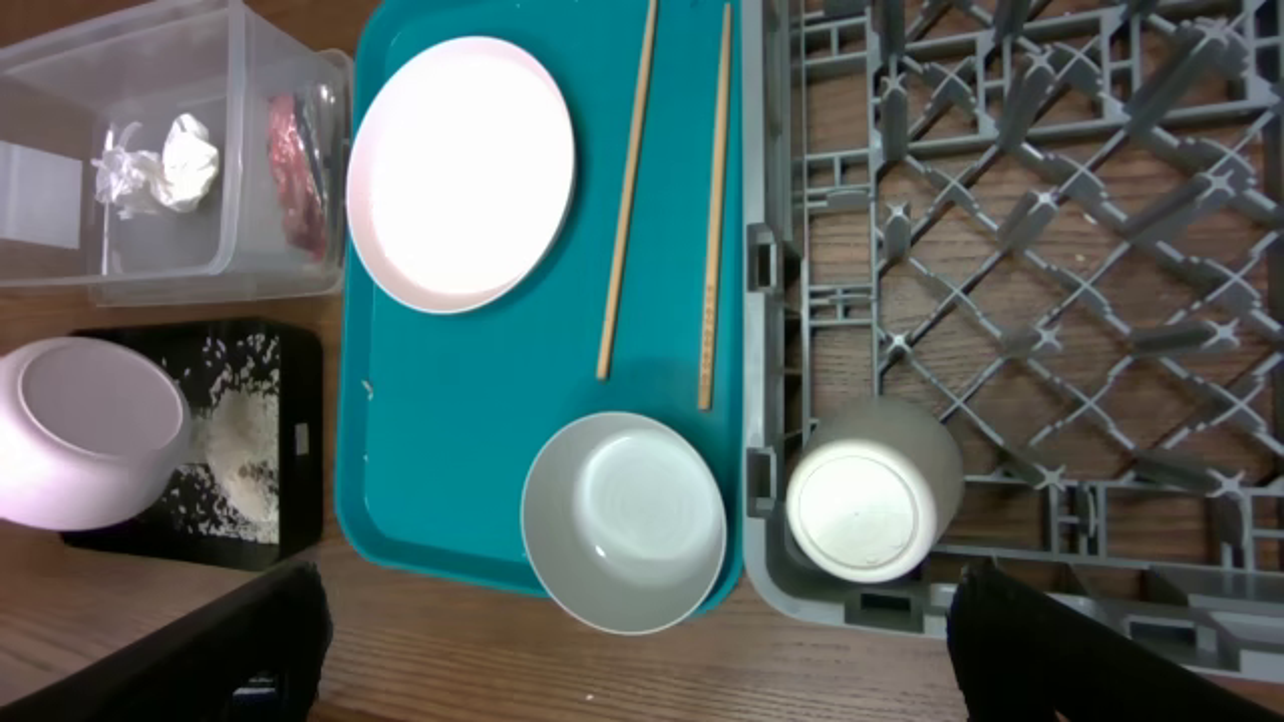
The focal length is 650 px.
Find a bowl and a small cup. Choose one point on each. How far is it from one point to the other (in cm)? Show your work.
Bowl: at (622, 500), depth ≈ 39.3 cm
Small cup: at (875, 480), depth ≈ 24.0 cm
Offset across the image ≈ 10.5 cm
Depth offset = 39.3 − 24.0 = 15.3 cm
Straight-line distance = √(offset across the image² + depth offset²) = √(10.5² + 15.3²) = 18.6 cm
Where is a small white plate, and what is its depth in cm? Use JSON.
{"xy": [462, 167], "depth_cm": 44.9}
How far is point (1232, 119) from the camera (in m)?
0.288
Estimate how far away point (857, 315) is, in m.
0.350
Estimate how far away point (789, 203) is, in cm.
30.7
